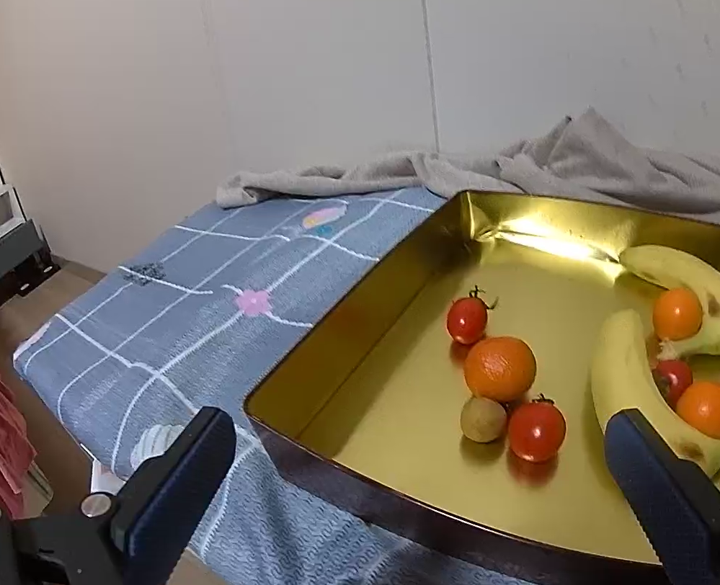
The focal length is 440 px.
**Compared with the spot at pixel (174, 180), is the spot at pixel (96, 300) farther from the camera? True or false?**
False.

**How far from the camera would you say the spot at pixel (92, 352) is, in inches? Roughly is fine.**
15

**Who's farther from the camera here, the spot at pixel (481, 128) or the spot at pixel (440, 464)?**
spot at pixel (481, 128)

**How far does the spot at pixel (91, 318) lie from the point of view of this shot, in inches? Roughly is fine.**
17

